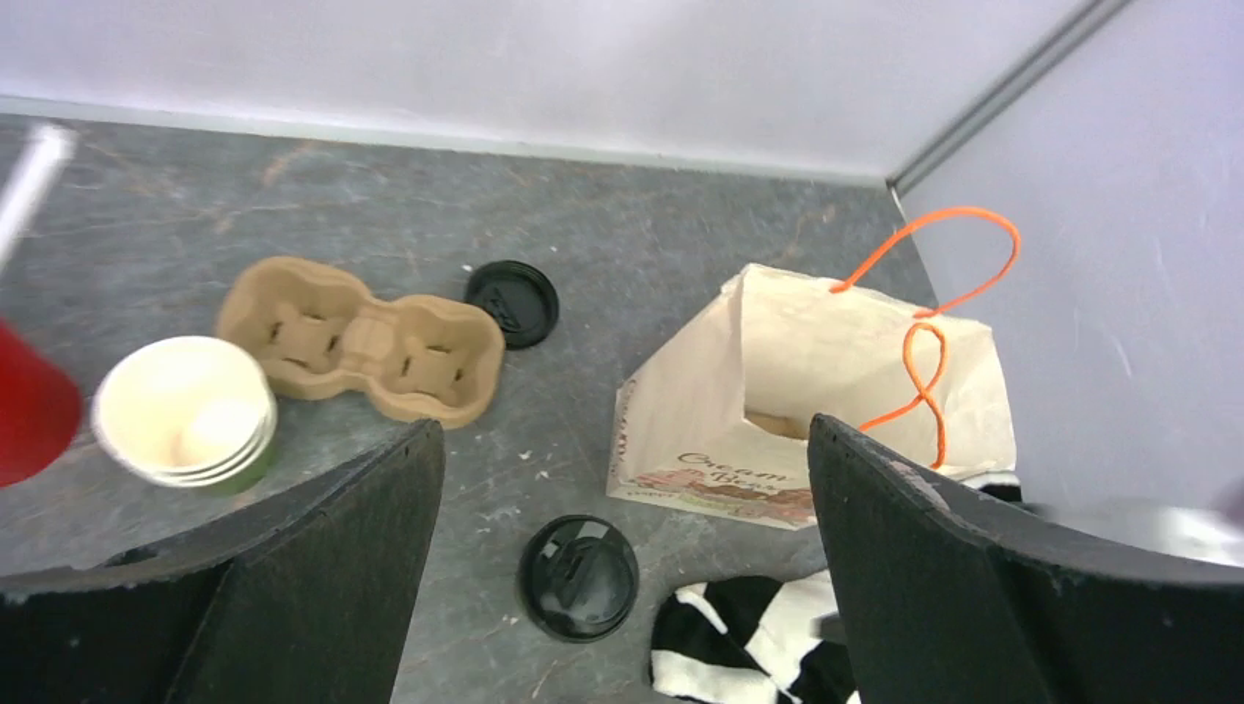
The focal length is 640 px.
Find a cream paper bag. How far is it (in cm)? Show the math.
Position in the image: (784, 355)
Edges: (614, 439), (992, 336)
Apparent size = sqrt((992 - 614)**2 + (439 - 336)**2) = 392 px
Real size ~ 31.7 cm
Distance = focal length * real size / apparent size = 640 * 31.7 / 392 = 51.8 cm
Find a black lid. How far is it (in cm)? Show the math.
Position in the image: (577, 568)
Edges: (558, 638), (598, 520)
Apparent size = sqrt((598 - 558)**2 + (638 - 520)**2) = 125 px
Real size ~ 8.4 cm
Distance = focal length * real size / apparent size = 640 * 8.4 / 125 = 43.0 cm
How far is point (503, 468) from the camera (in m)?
0.582
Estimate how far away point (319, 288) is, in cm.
52.2
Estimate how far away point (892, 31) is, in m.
0.704
